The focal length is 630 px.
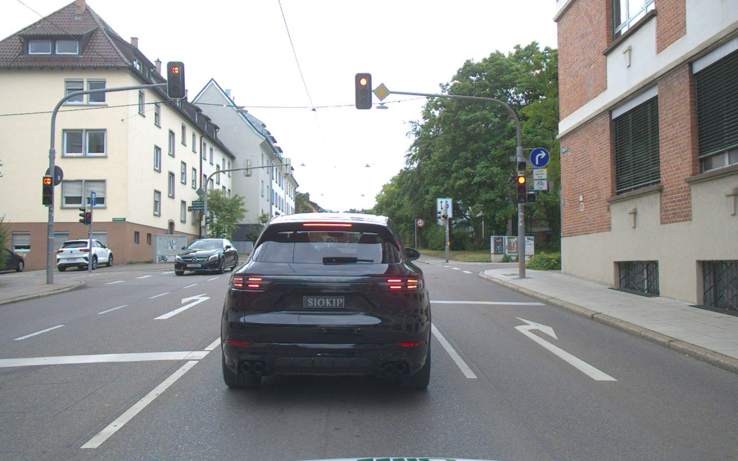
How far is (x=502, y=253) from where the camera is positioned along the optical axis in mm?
36707

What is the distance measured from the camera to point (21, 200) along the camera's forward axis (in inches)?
1451

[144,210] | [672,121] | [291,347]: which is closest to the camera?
[291,347]

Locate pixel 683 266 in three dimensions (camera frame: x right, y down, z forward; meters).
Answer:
(6.34, 0.68, 12.56)

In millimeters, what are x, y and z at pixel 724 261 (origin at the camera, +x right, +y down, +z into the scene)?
(6496, 536, 11384)

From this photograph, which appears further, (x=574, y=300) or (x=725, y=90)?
(x=574, y=300)

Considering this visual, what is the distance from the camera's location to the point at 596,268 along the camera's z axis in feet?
56.4

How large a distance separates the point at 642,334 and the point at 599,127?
8.69 metres

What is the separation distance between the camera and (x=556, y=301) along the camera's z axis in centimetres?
1365

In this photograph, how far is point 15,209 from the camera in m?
36.8

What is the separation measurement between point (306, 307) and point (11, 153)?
125 feet

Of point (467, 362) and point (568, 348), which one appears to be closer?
point (467, 362)

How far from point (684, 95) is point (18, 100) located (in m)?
36.9

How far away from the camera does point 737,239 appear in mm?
10771

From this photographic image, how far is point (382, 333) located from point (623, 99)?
40.4ft

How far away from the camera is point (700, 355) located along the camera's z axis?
7895mm

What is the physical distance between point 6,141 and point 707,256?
124 feet

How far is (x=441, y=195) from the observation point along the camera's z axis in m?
43.4

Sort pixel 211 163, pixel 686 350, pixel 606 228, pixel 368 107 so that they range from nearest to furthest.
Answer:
pixel 686 350 → pixel 606 228 → pixel 368 107 → pixel 211 163

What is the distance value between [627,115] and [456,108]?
1103 inches

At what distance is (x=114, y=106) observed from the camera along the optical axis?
37.2 metres

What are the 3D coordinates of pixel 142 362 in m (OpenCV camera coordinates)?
(-2.62, 1.46, 7.28)

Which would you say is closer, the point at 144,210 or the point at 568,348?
the point at 568,348
